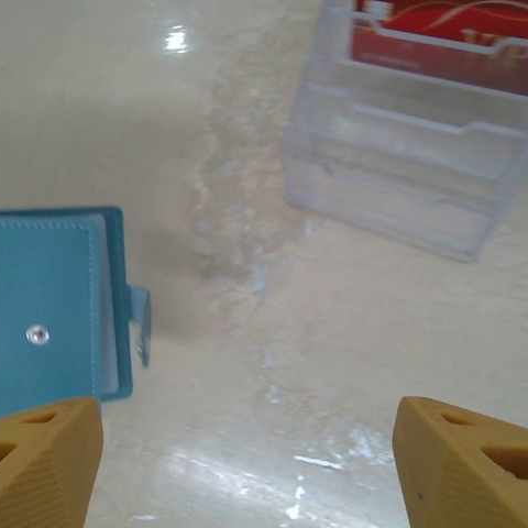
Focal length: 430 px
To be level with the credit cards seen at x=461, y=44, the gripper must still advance 5.4 in.
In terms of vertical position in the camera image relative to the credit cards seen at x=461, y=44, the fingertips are further down.
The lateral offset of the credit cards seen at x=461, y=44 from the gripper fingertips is 3.5 in to the right.
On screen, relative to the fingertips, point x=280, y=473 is lower.
